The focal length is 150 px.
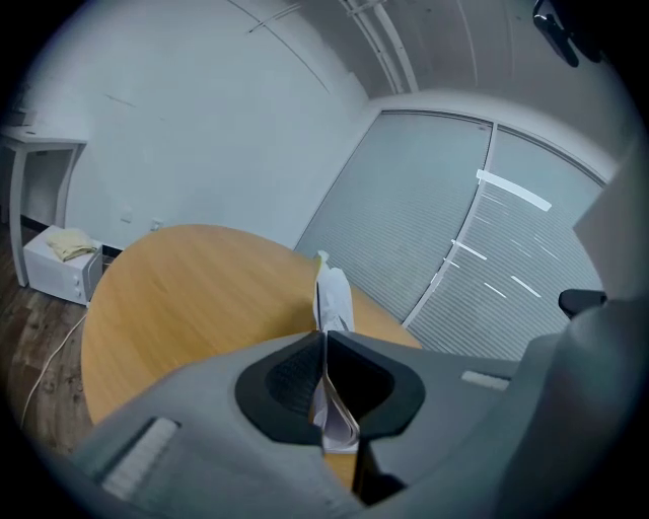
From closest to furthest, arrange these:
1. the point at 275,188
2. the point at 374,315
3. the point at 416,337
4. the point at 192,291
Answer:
the point at 192,291 < the point at 374,315 < the point at 416,337 < the point at 275,188

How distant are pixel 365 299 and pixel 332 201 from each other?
0.925m

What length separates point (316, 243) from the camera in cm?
129.4

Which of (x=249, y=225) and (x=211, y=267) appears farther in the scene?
(x=249, y=225)

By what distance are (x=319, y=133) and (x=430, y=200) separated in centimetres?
114.7

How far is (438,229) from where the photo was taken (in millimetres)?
776

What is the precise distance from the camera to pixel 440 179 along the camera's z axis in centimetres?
81.4

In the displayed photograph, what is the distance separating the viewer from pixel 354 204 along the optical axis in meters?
1.173

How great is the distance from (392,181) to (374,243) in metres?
0.506

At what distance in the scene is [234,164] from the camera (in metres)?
0.976

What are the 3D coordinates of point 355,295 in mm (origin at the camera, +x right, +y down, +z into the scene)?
(155, 183, 717)

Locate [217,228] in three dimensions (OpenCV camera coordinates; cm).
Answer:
(-38.7, -10.7, 49.2)

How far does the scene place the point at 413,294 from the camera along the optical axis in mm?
782

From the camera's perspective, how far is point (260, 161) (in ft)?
3.516

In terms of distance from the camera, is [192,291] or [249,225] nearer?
[192,291]

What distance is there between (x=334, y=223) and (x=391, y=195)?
1.636 feet

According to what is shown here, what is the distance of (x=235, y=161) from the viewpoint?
969mm
